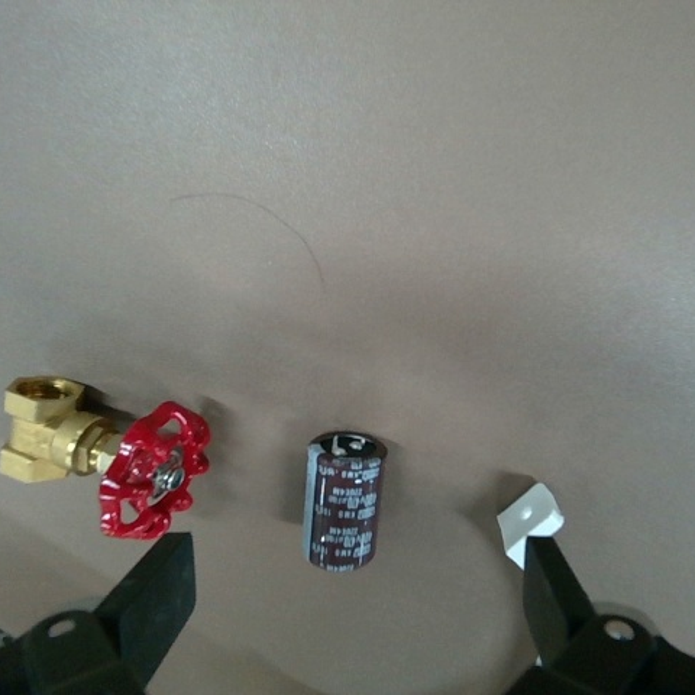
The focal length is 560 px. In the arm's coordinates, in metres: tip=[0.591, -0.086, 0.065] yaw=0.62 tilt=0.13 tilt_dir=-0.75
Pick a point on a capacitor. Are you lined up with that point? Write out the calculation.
Capacitor: pixel (346, 462)
Going straight down, the gripper lands at: (362, 497)
Offset right in the image ≈ -0.005 m
Offset up in the image ≈ 0.013 m
Image right, in the arm's axes = (cos(yaw), sin(yaw)) = (cos(0.62), sin(0.62)) = (0.814, 0.581)
Image up, in the arm's axes = (-sin(yaw), cos(yaw)) = (-0.581, 0.814)
Move = offset right × image right + offset up × image up = -0.005 × (0.814, 0.581) + 0.013 × (-0.581, 0.814) = (-0.012, 0.008) m
Target = tip + move = (0.591, -0.086) + (-0.012, 0.008) = (0.579, -0.078) m
Length of the move = √((-0.012)² + 0.008²) = 0.014 m
Lined up (within 0.02 m)? 0.014 < 0.02, so yes
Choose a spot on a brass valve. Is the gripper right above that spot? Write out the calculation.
Brass valve: pixel (60, 440)
Going straight down, the gripper lands at: (362, 497)
Offset right in the image ≈ -0.109 m
Offset up in the image ≈ 0.024 m
Image right, in the arm's axes = (cos(yaw), sin(yaw)) = (cos(0.62), sin(0.62)) = (0.814, 0.581)
Image up, in the arm's axes = (-sin(yaw), cos(yaw)) = (-0.581, 0.814)
Move = offset right × image right + offset up × image up = -0.109 × (0.814, 0.581) + 0.024 × (-0.581, 0.814) = (-0.103, -0.044) m
Target = tip + move = (0.591, -0.086) + (-0.103, -0.044) = (0.488, -0.130) m
Length of the move = √((-0.103)² + (-0.044)²) = 0.112 m
Lined up (within 0.02 m)? 0.112 ≥ 0.02, so no
